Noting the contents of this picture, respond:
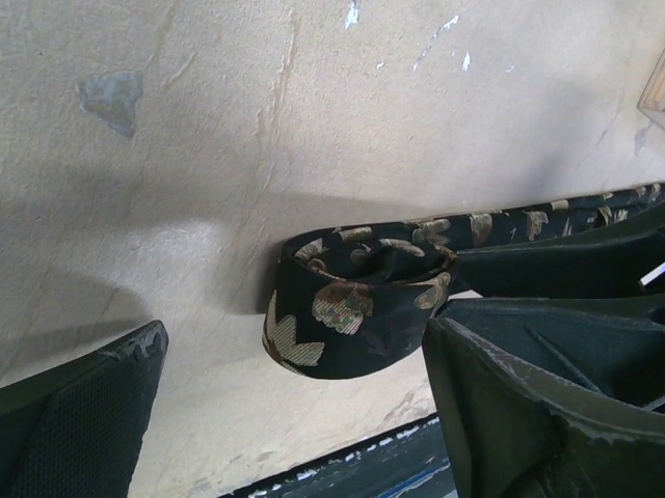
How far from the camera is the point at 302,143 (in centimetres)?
16.4

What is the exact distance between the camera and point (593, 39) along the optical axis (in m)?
0.263

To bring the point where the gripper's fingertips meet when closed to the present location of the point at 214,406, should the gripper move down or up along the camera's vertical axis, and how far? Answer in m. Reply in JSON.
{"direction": "down", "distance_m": 0.042}

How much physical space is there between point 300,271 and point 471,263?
0.327 ft

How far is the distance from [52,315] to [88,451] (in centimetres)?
5.2

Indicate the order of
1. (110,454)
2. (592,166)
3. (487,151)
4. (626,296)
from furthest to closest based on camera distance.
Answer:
(592,166) → (487,151) → (626,296) → (110,454)

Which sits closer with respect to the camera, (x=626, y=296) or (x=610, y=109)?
(x=626, y=296)

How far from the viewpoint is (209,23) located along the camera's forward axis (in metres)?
0.126

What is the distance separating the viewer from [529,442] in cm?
8.6

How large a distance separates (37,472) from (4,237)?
0.213ft

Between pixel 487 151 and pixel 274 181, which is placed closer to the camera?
pixel 274 181

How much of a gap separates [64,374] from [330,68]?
0.408 ft

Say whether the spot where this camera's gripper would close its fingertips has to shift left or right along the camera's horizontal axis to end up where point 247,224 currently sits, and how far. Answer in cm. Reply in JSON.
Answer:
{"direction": "left", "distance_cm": 2.1}

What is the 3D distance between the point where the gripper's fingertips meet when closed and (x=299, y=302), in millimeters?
10

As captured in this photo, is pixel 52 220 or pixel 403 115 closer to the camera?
pixel 52 220

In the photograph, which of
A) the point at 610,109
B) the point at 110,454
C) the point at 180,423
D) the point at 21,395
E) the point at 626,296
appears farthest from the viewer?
the point at 610,109

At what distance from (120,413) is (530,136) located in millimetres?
252

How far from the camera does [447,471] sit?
405mm

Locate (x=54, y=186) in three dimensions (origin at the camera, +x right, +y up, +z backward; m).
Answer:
(-0.075, 0.017, -0.118)

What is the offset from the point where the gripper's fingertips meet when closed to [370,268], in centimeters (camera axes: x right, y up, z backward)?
(2.6, 1.8, -4.2)

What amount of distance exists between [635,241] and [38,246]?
229 millimetres

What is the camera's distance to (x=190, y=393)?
0.181 meters

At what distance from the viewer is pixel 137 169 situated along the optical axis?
0.130 m

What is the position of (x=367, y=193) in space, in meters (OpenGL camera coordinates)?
(0.015, 0.024, -0.196)

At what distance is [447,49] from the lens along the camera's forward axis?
190 mm

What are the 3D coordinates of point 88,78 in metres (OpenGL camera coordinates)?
(-0.062, 0.044, -0.113)

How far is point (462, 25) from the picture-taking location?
0.190m
